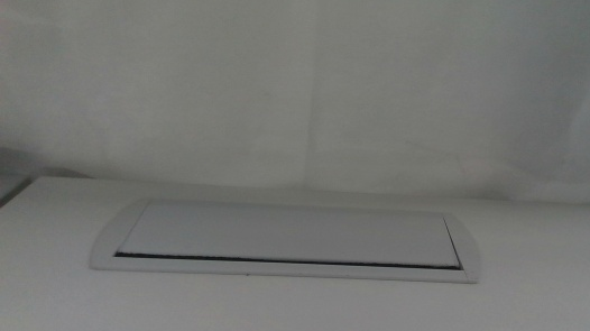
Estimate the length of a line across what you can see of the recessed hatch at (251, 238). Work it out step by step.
Actual size ≈ 34.0 cm
Endpoints: (101, 233), (472, 246)
Size in the image = √((472 - 101)² + (246 - 233)²) = 371 px
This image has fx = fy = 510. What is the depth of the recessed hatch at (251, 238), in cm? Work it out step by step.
Depth = focal length · actual size / size in the image = 510 · 34.0 / 371 = 46.7 cm
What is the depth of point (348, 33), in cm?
48.0
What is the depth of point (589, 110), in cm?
53.7
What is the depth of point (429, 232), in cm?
50.3
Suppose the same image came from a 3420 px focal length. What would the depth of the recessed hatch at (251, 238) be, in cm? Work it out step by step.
Depth = focal length · actual size / size in the image = 3420 · 34.0 / 371 = 313.4 cm
